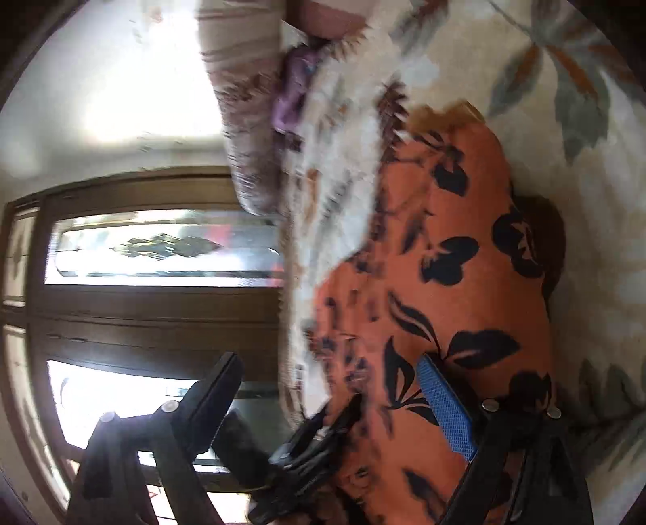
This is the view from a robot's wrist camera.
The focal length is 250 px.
From where the picture was taken, the point at (x=368, y=315) is about 19 centimeters away.
From the viewpoint of this photo, the point at (x=221, y=194) is 104 centimeters away.
The distance separating the point at (x=243, y=266) and the point at (x=221, y=194) is roughly 36 centimeters.
The point at (x=217, y=280) is at a depth of 104 centimeters.
From where the picture was taken, the point at (x=300, y=137) is about 49 centimeters away.
